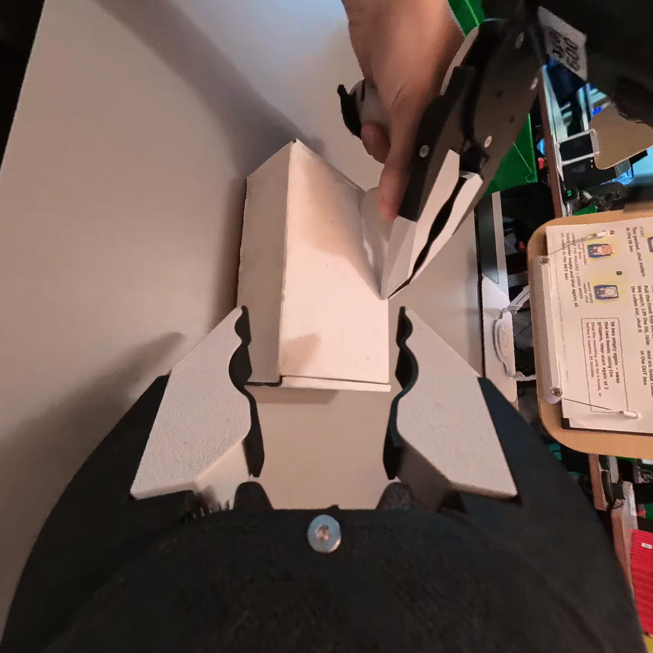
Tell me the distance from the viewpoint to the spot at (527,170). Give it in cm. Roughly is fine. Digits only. 45
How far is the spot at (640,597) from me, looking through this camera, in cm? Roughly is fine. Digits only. 117
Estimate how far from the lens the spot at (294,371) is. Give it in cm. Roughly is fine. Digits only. 16
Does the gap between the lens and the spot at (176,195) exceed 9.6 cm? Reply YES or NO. YES
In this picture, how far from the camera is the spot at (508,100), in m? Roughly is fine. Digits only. 0.17
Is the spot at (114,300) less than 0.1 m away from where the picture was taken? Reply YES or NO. NO
